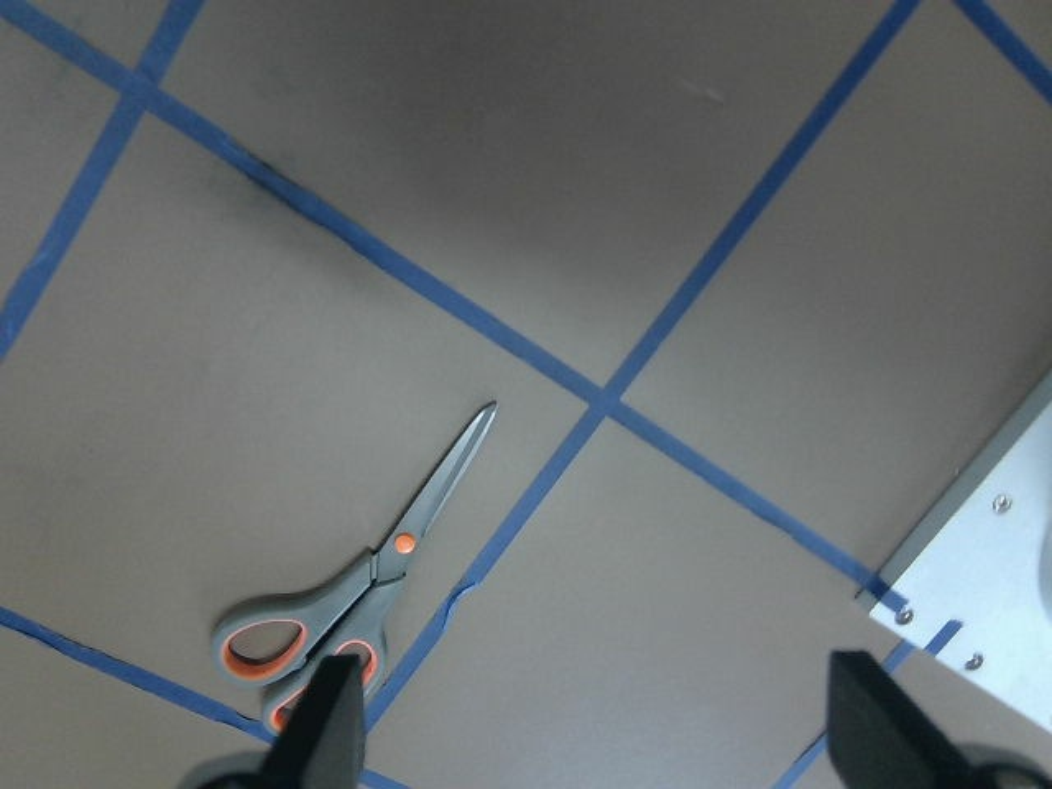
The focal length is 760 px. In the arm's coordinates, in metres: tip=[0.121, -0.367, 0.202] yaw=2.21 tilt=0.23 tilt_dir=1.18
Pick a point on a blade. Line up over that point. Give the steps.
Blade: at (436, 492)
Where the gripper would land: (503, 388)
Gap right in the picture ≈ -0.033 m
Gap up in the picture ≈ -0.050 m
Picture right, in the arm's axes = (cos(yaw), sin(yaw)) = (cos(2.21), sin(2.21)) = (-0.597, 0.803)
Picture up, in the arm's axes = (-sin(yaw), cos(yaw)) = (-0.803, -0.597)
Move = gap right × picture right + gap up × picture up = -0.033 × (-0.597, 0.803) + (-0.050) × (-0.803, -0.597) = (0.060, 0.003) m
New position = tip + move = (0.121, -0.367) + (0.060, 0.003) = (0.181, -0.364) m
Distance to move = √(0.060² + 0.003²) = 0.060 m
Lined up to begin with (within 0.02 m)? 0.060 ≥ 0.02, so no
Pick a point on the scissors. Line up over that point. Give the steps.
Scissors: at (337, 617)
Where the gripper would land: (503, 388)
Gap right in the picture ≈ -0.083 m
Gap up in the picture ≈ -0.109 m
Picture right, in the arm's axes = (cos(yaw), sin(yaw)) = (cos(2.21), sin(2.21)) = (-0.597, 0.803)
Picture up, in the arm's axes = (-sin(yaw), cos(yaw)) = (-0.803, -0.597)
Move = gap right × picture right + gap up × picture up = -0.083 × (-0.597, 0.803) + (-0.109) × (-0.803, -0.597) = (0.137, -0.002) m
New position = tip + move = (0.121, -0.367) + (0.137, -0.002) = (0.258, -0.369) m
Distance to move = √(0.137² + (-0.002)²) = 0.137 m
Lined up to begin with (within 0.02 m)? 0.137 ≥ 0.02, so no
